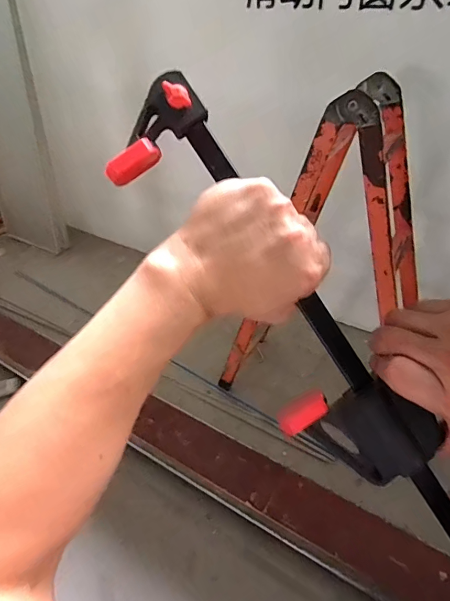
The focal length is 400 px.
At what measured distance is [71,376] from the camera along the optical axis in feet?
0.820

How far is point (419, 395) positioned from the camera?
10.75 inches

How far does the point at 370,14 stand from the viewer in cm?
160.2

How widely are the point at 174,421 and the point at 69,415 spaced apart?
160.0cm

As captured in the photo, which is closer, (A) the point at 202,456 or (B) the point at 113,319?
(B) the point at 113,319

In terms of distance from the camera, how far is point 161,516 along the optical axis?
158.1 cm

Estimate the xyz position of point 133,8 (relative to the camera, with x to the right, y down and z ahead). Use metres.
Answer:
(-0.493, -1.576, 2.216)

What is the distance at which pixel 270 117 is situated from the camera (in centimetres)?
215.9

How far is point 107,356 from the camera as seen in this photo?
25.6cm

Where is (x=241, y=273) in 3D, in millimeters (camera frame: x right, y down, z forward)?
(11, -18, 267)

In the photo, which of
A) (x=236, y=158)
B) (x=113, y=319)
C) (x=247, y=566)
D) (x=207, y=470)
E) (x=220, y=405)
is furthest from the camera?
(x=236, y=158)

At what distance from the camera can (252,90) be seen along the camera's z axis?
212.1 centimetres

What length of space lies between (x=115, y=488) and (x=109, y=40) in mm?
2402

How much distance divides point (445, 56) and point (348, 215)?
0.925m

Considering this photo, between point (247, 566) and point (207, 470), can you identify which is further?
point (207, 470)

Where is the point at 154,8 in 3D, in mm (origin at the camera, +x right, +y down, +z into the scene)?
(-368, -1535, 2158)

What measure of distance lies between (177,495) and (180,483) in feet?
0.153

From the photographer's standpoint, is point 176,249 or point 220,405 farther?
point 220,405

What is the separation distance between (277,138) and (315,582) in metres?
2.057

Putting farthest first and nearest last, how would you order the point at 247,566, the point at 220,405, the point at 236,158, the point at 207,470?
the point at 236,158, the point at 220,405, the point at 207,470, the point at 247,566

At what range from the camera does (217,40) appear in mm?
2045

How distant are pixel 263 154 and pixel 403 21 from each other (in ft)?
2.993

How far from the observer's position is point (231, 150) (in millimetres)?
2396
